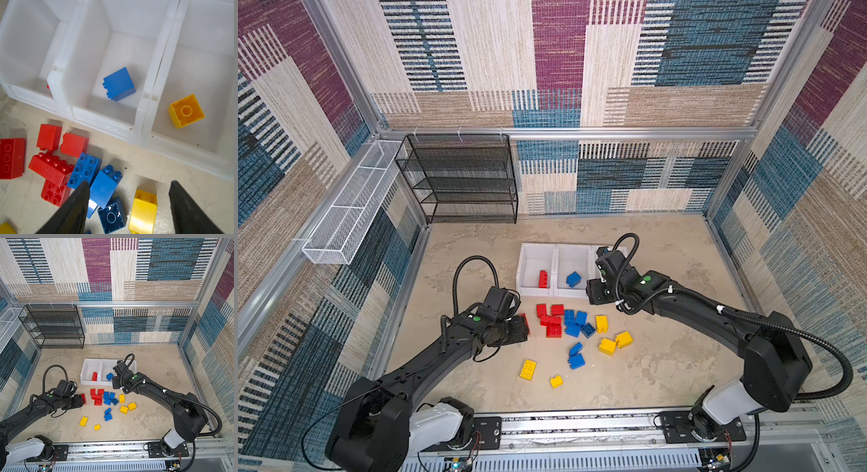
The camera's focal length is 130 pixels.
Query: If I drew a straight line from the blue lego @ (104, 187) to the yellow lego @ (186, 110), how long would it be?
Result: 15.0 cm
Query: If I drew a straight line from the point at (87, 86) to the point at (22, 91), how long would it be?
Result: 10.5 cm
Query: If I drew a straight line from the point at (136, 165) to the point at (185, 160), how long would it be?
Result: 7.9 cm
Query: If I drew a straight line from the point at (176, 193) to the point at (7, 85), how long would it be?
Result: 28.1 cm
Query: Please identify which of the point at (22, 91) and the yellow lego @ (186, 110) is nearest the camera.
Result: the yellow lego @ (186, 110)
Query: Depth of the blue lego @ (104, 187) from the viewer?
Result: 19.0 cm
Query: Find the depth of the point at (185, 160).
Result: 16.2 cm
